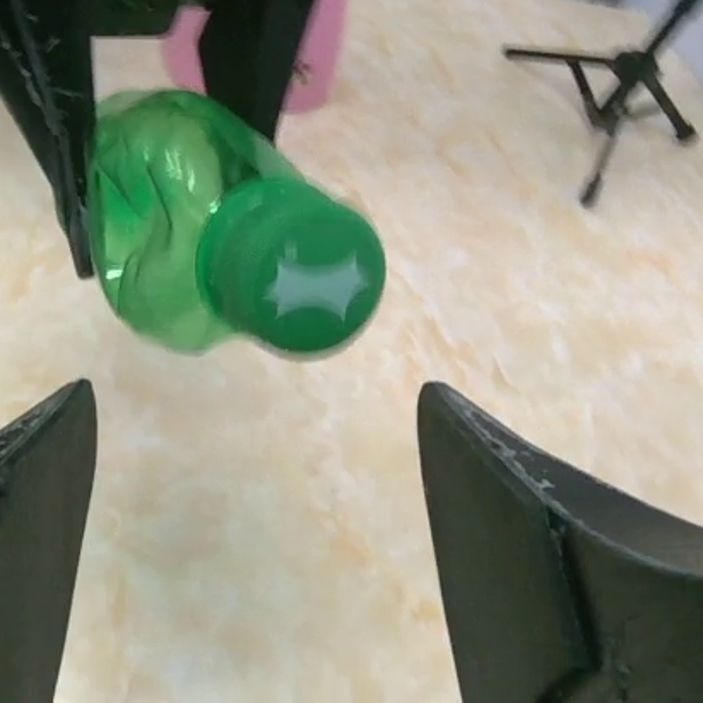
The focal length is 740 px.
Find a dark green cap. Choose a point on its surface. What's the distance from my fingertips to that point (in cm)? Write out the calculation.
Where the fingertips would meet: pixel (259, 399), depth ≈ 14.9 cm
Dark green cap: pixel (291, 254), depth ≈ 12.5 cm
Ahead = object depth - fingertip depth = 12.5 - 14.9 = -2.4 cm
Right of the fingertips ≈ 0.6 cm
Down from the fingertips ≈ -2.8 cm
Straight-line distance = sqrt(ahead^2 + right^2 + down^2) = sqrt((-2.4)^2 + 0.6^2 + (-2.8)^2) = 3.7 cm
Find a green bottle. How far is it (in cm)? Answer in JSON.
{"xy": [235, 254], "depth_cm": 13.3}
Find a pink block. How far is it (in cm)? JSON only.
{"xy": [312, 86], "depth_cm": 53.8}
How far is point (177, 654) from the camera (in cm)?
31.1
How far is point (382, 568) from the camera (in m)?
0.36
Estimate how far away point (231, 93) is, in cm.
21.9
